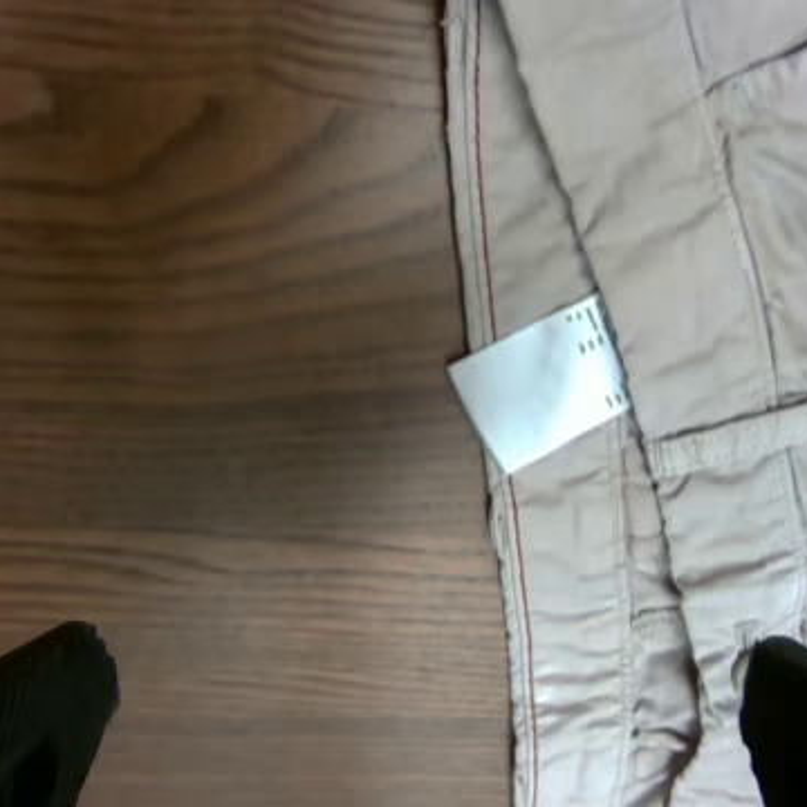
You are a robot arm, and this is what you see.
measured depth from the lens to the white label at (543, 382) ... 21 centimeters.
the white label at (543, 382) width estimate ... 4 centimeters.
